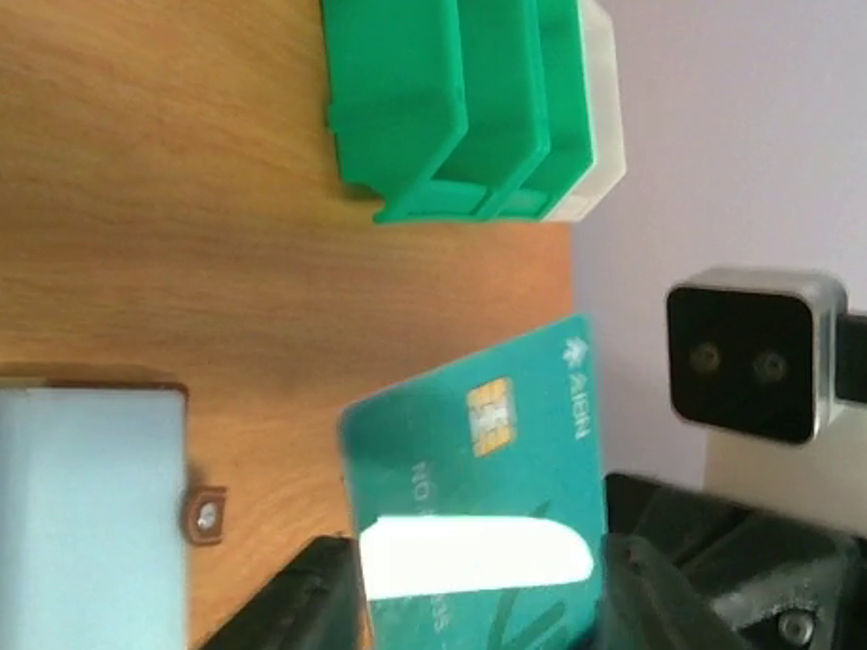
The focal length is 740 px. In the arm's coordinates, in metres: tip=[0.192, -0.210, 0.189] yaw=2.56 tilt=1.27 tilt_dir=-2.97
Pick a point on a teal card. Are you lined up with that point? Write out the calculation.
Teal card: at (490, 435)
Going straight down, the gripper lands at: (388, 573)
Offset right in the picture ≈ 0.012 m
Offset up in the picture ≈ 0.020 m
Picture right, in the arm's axes = (cos(yaw), sin(yaw)) = (cos(2.56), sin(2.56)) = (-0.836, 0.549)
Picture up, in the arm's axes = (-sin(yaw), cos(yaw)) = (-0.549, -0.836)
Move = offset right · picture right + offset up · picture up = 0.012 · (-0.836, 0.549) + 0.020 · (-0.549, -0.836) = (-0.021, -0.010) m
New position = tip + move = (0.192, -0.210) + (-0.021, -0.010) = (0.171, -0.220) m
Length of the move = √((-0.021)² + (-0.010)²) = 0.023 m
Lined up (within 0.02 m)? 0.023 ≥ 0.02, so no
